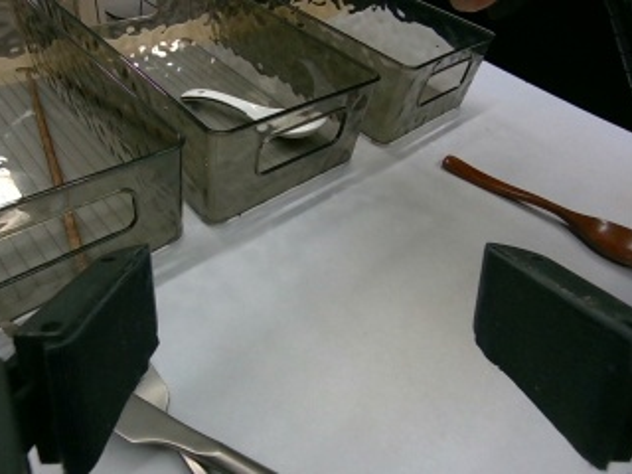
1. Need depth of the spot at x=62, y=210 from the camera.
approximately 19.2 centimeters
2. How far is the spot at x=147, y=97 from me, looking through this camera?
approximately 26.7 centimeters
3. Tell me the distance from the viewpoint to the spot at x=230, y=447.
approximately 19.8 centimeters
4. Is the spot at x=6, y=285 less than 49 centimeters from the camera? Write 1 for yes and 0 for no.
1
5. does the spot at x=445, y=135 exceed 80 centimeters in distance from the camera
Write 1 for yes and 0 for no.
0
